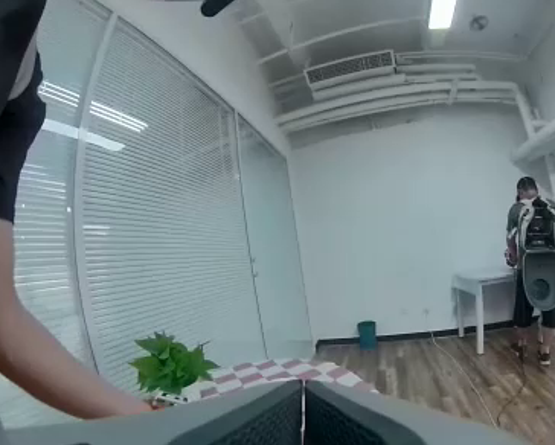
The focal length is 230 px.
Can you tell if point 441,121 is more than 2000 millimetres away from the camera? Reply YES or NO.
YES

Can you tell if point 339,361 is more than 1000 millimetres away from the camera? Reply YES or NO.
YES

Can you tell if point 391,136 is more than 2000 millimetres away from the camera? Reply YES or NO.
YES

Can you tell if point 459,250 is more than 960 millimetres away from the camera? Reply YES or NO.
YES

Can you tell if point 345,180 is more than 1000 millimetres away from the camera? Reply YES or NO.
YES

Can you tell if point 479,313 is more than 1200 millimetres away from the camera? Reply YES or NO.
YES

